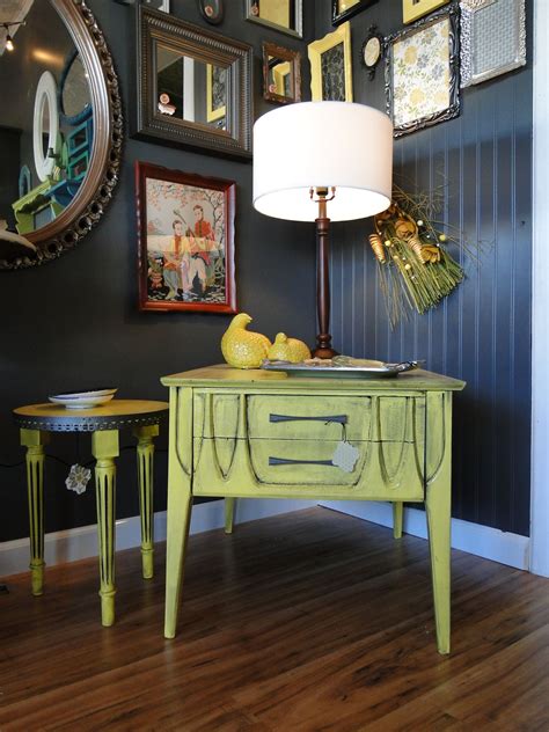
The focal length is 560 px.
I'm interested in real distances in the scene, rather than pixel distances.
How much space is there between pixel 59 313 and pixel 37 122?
2.04 feet

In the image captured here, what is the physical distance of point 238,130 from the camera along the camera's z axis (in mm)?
2248

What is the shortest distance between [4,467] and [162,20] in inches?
65.0

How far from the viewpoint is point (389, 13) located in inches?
86.7

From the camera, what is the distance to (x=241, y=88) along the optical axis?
2.26 m

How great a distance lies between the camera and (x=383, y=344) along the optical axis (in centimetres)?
228

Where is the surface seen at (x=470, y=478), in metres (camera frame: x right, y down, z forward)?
(0.69, 0.40, 1.97)

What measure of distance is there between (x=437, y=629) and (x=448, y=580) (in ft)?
0.38

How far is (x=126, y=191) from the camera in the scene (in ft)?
6.63

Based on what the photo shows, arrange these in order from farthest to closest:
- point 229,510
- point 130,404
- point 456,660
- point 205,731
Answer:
1. point 229,510
2. point 130,404
3. point 456,660
4. point 205,731

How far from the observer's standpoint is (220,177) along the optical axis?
88.7 inches

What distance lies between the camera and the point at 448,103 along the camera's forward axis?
200 centimetres

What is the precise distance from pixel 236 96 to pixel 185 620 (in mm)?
1910

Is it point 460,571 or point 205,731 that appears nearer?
point 205,731

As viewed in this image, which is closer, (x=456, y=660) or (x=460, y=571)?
(x=456, y=660)

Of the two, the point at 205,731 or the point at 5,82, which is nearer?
the point at 205,731

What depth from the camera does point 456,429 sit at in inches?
79.7

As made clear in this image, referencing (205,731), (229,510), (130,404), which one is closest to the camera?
(205,731)

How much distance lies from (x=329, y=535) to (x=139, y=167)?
5.09 feet

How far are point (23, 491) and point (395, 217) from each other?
1634 millimetres

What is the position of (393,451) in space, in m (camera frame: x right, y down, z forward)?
(0.28, 0.20, 1.34)

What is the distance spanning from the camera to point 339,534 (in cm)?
220

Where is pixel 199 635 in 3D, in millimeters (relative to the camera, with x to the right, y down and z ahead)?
(-187, 673, 1403)
